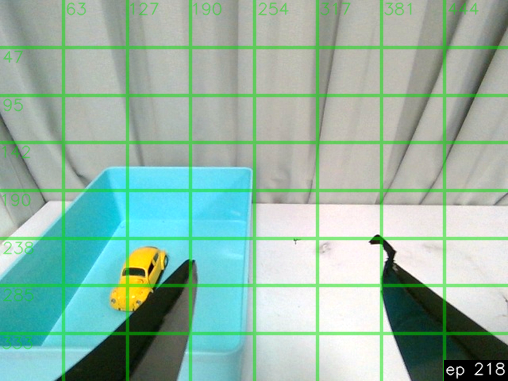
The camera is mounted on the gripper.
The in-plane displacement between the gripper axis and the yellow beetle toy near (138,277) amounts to 5.9in to the left and 8.3in down.
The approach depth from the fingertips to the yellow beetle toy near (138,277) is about 8.1in.
